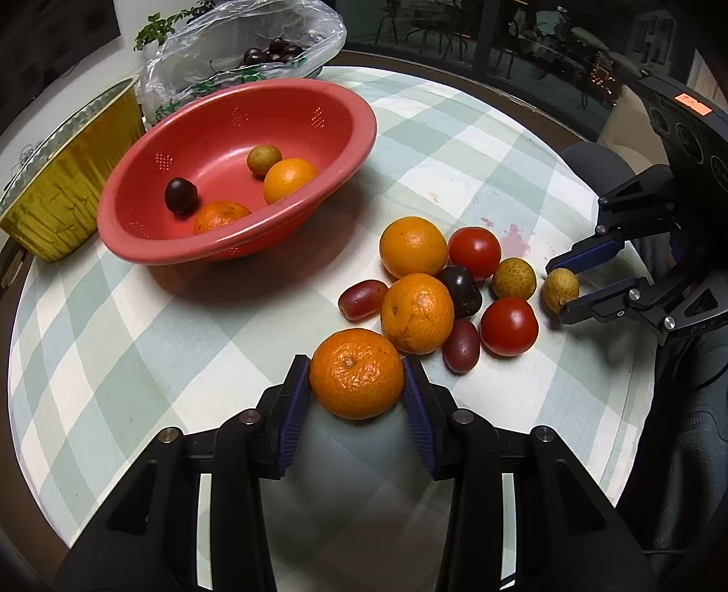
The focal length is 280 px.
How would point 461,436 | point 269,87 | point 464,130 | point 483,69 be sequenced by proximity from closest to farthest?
point 461,436 → point 269,87 → point 464,130 → point 483,69

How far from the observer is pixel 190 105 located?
0.178 meters

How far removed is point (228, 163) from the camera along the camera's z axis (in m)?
0.214

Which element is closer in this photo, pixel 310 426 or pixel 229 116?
pixel 310 426

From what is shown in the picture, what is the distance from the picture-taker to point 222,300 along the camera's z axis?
154mm

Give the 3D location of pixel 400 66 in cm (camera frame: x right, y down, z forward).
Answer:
(33.8, -166.9, 157.1)

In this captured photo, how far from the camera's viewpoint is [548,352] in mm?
139

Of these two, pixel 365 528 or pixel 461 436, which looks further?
pixel 365 528

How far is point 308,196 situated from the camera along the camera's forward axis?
0.372ft

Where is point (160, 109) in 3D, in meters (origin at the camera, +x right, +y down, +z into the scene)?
(-0.196, -0.184, 0.187)

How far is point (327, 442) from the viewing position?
11.9 cm

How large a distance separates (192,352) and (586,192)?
0.382 meters

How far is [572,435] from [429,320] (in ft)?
0.400

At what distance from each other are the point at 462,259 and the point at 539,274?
0.075 metres

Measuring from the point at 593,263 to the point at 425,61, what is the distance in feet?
7.636

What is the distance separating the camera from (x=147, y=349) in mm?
137

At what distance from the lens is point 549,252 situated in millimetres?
175
